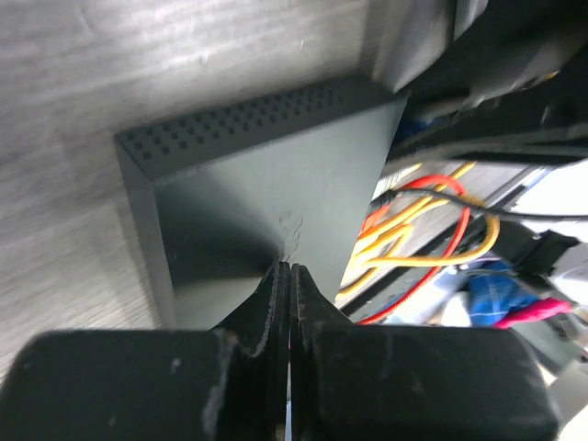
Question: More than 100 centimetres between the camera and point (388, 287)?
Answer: no

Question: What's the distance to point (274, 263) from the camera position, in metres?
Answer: It's 0.138 metres away.

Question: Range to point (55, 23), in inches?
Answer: Somewhere near 2.9 inches.

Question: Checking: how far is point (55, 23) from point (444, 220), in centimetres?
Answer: Estimated: 38.4 centimetres.

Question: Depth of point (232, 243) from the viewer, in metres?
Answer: Estimated at 0.121 metres.

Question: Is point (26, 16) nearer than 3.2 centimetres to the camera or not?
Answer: no

